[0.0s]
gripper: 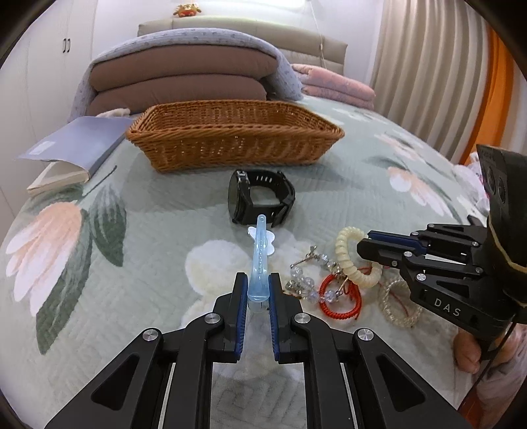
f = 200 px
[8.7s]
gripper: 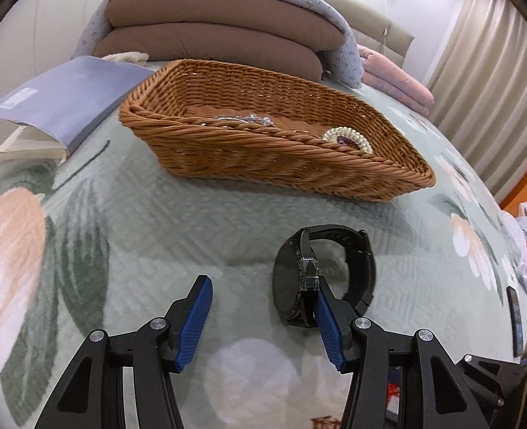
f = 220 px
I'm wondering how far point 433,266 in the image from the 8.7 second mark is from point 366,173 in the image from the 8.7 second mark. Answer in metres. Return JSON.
{"answer_m": 0.14}
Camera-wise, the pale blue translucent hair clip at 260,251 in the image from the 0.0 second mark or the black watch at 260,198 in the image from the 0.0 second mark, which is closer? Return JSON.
{"answer": "pale blue translucent hair clip"}
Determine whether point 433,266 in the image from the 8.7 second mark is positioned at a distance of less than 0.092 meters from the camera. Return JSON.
{"answer": false}
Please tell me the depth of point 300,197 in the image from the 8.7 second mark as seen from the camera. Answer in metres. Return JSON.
{"answer_m": 0.19}
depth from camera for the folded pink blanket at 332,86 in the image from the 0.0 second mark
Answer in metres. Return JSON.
{"answer_m": 1.06}
